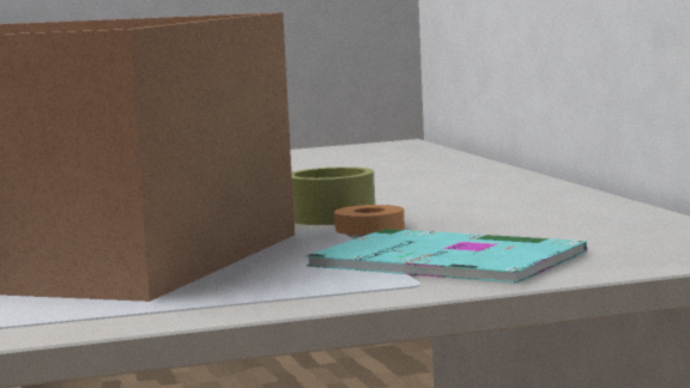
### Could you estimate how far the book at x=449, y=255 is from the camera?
4.2 feet

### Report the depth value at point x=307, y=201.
5.0 feet

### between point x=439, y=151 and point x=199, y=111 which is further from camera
Point x=439, y=151

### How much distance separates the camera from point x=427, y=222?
5.0 feet

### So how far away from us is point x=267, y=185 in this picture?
4.6 feet

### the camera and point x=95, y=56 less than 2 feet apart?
No

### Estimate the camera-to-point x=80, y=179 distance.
4.0 feet

